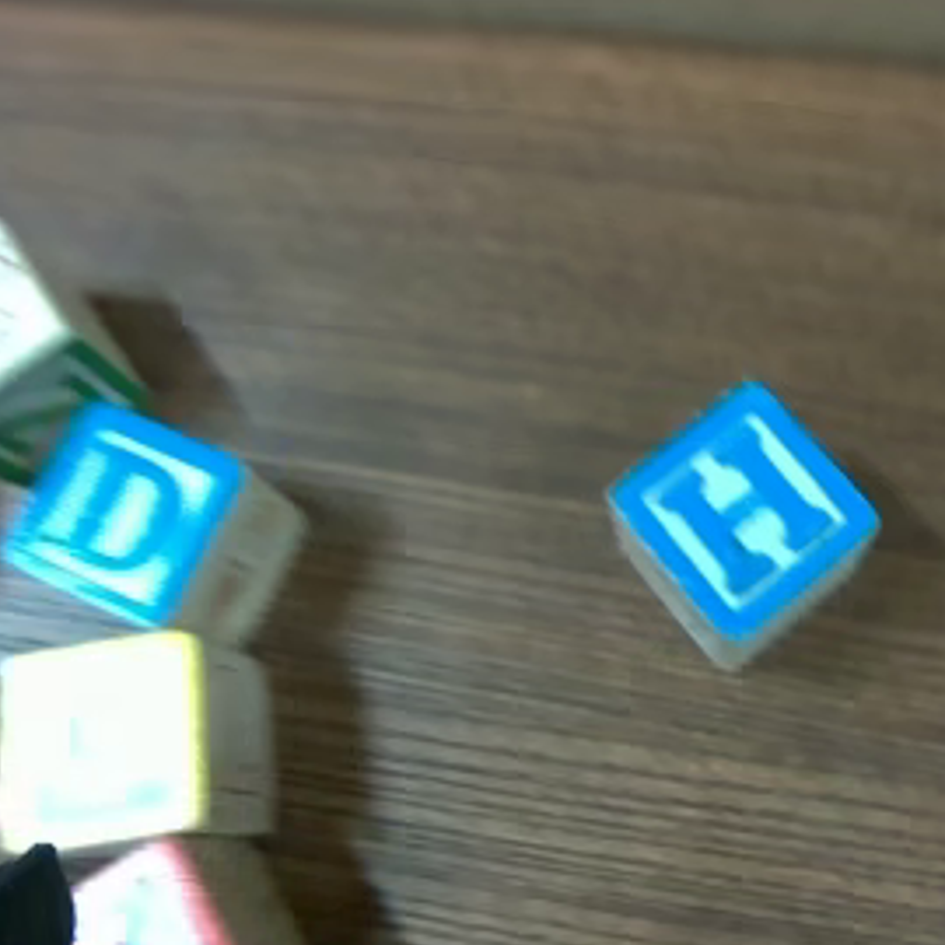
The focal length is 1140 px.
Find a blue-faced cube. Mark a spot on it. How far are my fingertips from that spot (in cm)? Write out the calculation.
Where the fingertips would meet: pixel (616, 921), depth: about 9.5 cm
Blue-faced cube: pixel (743, 512), depth: about 17.0 cm
Ahead = object depth - fingertip depth = 17.0 - 9.5 = 7.5 cm
Right of the fingertips: about 1.9 cm
Down from the fingertips: about -3.4 cm
Distance = sqrt(ahead^2 + right^2 + down^2) = sqrt(7.5^2 + 1.9^2 + (-3.4)^2) = 8.5 cm
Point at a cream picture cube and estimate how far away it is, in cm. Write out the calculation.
Position in the image: (134, 715)
Edge pixels: (1, 749), (270, 728)
Apparent span = sqrt((270 - 1)^2 + (749 - 728)^2) = 270 px
True span: about 4.0 cm
Distance = focal length * true span / apparent span = 1140 * 4.0 / 270 = 16.9 cm
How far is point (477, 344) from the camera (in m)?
0.214
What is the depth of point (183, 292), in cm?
22.2
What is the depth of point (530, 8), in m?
0.230
